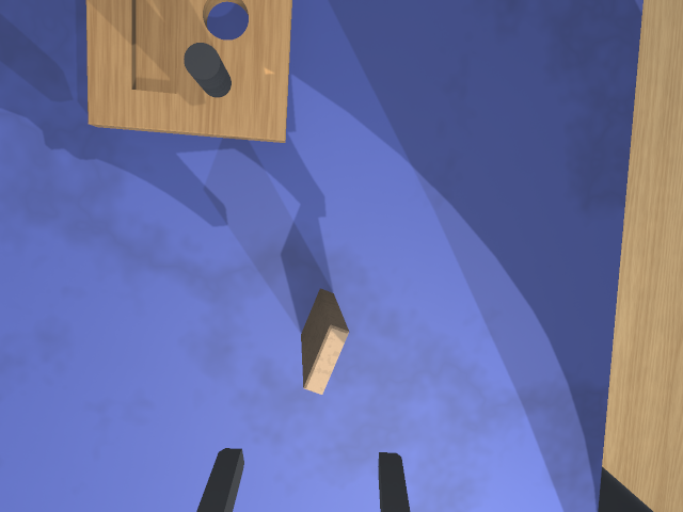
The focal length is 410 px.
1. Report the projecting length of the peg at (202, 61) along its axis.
2.7 cm
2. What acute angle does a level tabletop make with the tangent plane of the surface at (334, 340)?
0°
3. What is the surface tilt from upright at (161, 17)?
90°
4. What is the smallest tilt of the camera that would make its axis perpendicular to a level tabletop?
10°
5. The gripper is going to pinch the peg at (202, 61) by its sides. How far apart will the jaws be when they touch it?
1.3 cm
